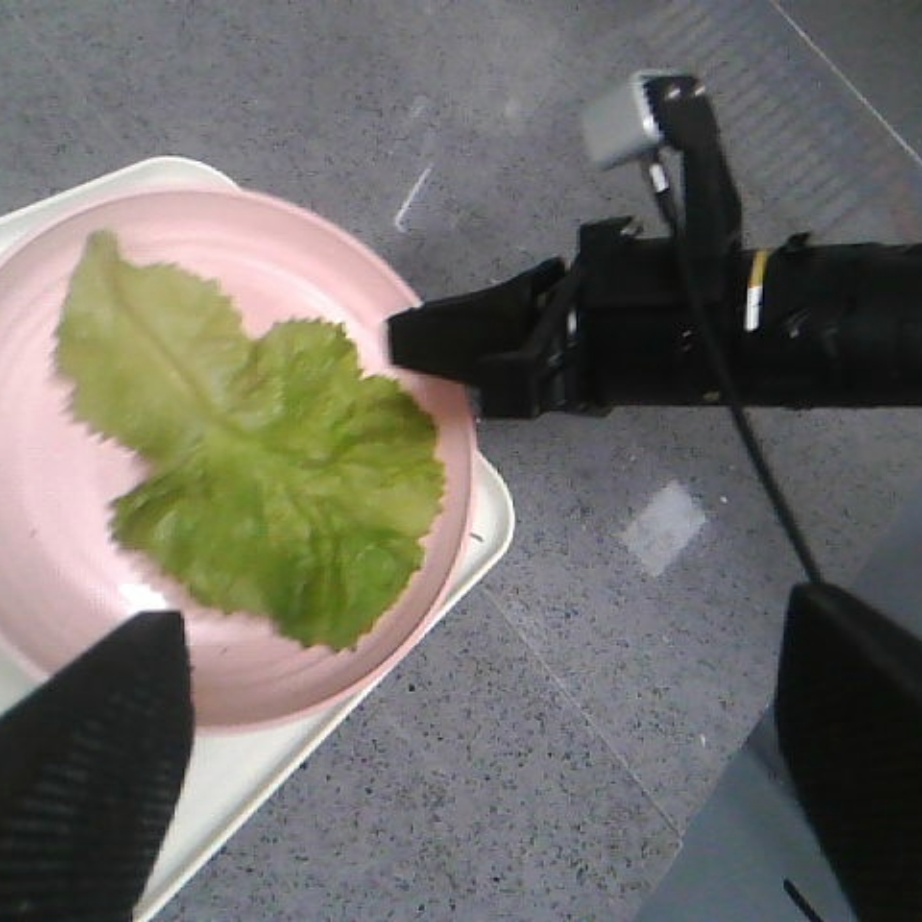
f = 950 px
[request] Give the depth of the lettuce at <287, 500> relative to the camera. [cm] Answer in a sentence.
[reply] Along the camera's viewing axis, the lettuce at <287, 500> is 36.6 cm out.
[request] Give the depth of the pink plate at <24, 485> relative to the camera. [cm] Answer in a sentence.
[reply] Along the camera's viewing axis, the pink plate at <24, 485> is 35.8 cm out.
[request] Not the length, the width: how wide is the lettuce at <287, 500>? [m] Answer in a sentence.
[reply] For the lettuce at <287, 500>, the width is 0.144 m.
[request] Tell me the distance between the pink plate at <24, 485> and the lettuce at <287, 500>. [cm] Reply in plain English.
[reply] Straight-line distance, the pink plate at <24, 485> to the lettuce at <287, 500>: 9.7 cm.
